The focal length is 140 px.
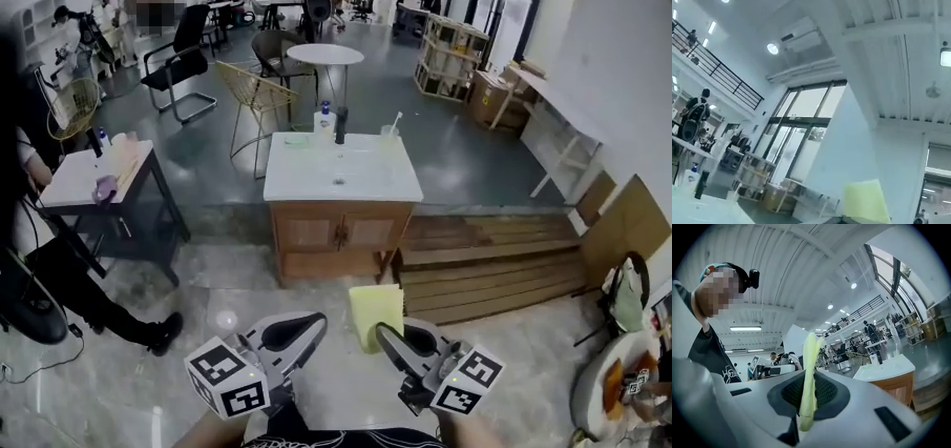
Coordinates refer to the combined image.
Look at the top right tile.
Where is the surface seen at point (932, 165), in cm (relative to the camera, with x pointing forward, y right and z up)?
(178.1, 216.3, -85.7)

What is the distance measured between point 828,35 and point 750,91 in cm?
552.9

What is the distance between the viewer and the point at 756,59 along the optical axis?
629.5cm

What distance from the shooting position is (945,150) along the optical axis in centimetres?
177.2

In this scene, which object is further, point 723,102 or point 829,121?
point 723,102

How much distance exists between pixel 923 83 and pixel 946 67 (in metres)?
0.409

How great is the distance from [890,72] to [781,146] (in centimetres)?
399.7

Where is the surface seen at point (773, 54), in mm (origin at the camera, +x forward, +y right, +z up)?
(6200, -1661, 2509)

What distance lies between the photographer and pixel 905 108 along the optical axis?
2.180 m

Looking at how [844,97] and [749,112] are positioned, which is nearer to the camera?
[844,97]

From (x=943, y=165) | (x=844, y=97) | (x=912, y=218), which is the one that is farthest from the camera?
(x=844, y=97)

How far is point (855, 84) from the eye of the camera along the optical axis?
2048mm

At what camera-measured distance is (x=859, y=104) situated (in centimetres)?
236.4

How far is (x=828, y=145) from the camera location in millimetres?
3239

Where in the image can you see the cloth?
(865, 201)

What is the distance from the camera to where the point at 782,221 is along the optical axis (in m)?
1.951

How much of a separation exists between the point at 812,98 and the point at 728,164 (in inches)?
144.93

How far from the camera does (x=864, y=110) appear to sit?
2.429 meters
